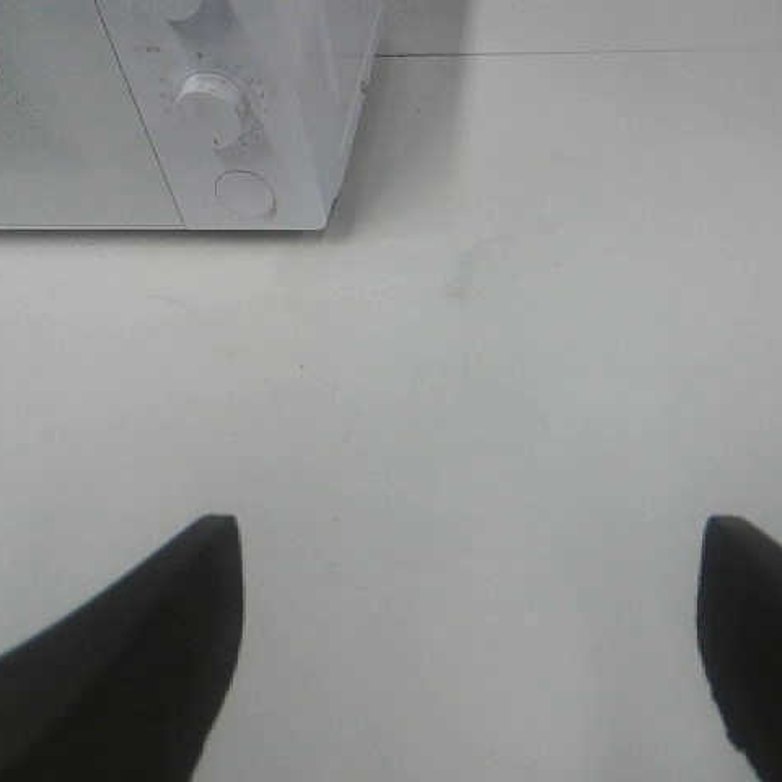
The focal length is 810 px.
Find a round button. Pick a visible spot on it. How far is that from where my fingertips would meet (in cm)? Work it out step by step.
Where the fingertips would meet: at (473, 571), depth ≈ 12.0 cm
Round button: at (245, 193), depth ≈ 50.5 cm
Ahead = object depth − fingertip depth = 50.5 − 12.0 = 38.5 cm
Right of the fingertips ≈ -14.1 cm
Down from the fingertips ≈ -13.5 cm
Straight-line distance = √(ahead² + right² + down²) = √(38.5² + (-14.1)² + (-13.5)²) = 43.2 cm
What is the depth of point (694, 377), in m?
0.455
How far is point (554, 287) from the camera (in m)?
0.506
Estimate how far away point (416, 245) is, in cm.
53.7
